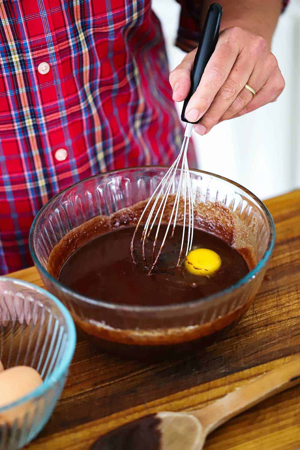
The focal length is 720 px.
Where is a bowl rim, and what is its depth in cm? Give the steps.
Location: (156, 307)
Edges: (34, 259), (273, 243)
Size in the image = √((273 - 34)² + (259 - 243)²) = 240 px
Physical size ≈ 21.0 cm
Depth = focal length · physical size / size in the image = 720 · 21.0 / 240 = 63.0 cm
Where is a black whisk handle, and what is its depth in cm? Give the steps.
Location: (203, 51)
Edges: (184, 121), (218, 3)
Size in the image = √((218 - 184)² + (121 - 3)²) = 123 px
Physical size ≈ 12.2 cm
Depth = focal length · physical size / size in the image = 720 · 12.2 / 123 = 71.4 cm
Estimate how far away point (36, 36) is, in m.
0.786
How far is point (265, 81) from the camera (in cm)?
79.5
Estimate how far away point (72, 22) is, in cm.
80.4
